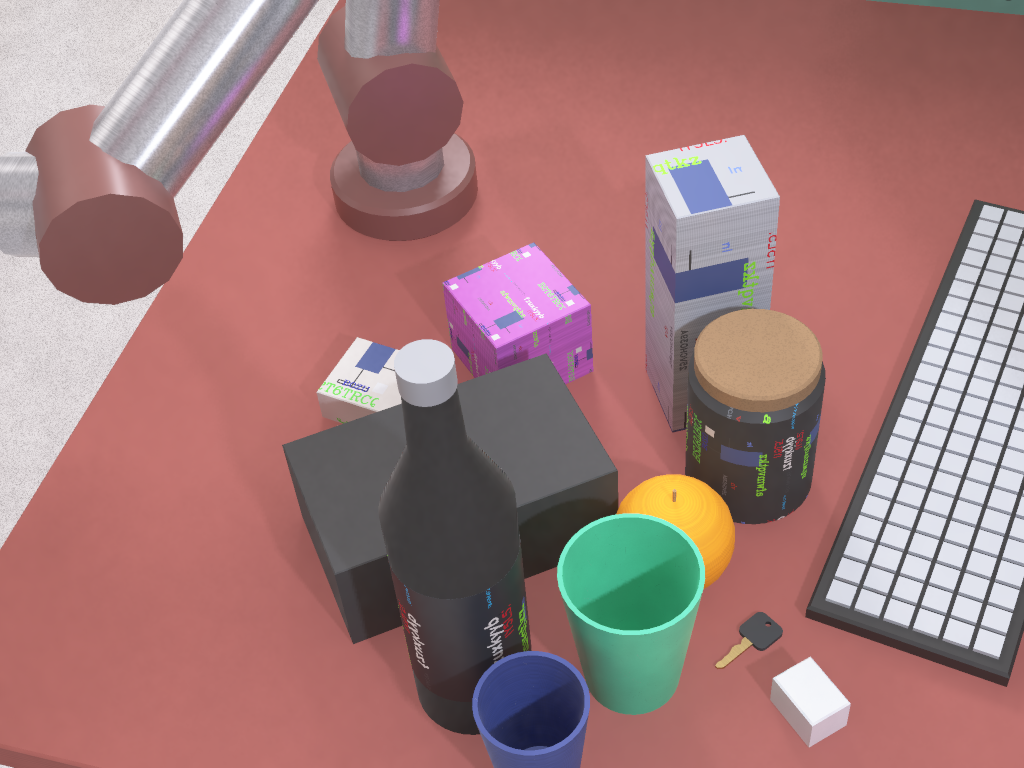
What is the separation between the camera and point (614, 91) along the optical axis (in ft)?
4.454

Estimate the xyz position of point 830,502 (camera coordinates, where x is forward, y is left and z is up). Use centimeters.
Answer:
(102.4, -22.2, -8.2)

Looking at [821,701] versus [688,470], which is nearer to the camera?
[821,701]

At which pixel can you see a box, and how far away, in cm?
(519, 316), 106.5 cm

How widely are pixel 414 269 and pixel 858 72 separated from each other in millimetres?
464

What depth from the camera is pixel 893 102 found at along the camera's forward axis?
131.9 cm

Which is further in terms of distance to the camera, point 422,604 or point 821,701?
point 821,701

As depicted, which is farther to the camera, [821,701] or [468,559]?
[821,701]

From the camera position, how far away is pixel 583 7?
1453 mm

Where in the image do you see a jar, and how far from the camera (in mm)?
[755, 412], 931 mm

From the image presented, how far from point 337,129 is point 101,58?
134.4cm

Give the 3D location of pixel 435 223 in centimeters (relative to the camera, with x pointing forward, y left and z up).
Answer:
(122.7, 6.4, 13.4)

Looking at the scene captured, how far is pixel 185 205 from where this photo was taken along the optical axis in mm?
2250

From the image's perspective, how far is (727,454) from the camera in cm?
96.2

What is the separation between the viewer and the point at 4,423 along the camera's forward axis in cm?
196.8

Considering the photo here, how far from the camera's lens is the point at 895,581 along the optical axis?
3.149ft

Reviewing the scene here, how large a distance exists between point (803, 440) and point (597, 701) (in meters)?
0.215

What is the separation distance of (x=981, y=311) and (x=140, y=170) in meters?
0.624

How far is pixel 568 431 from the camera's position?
977mm
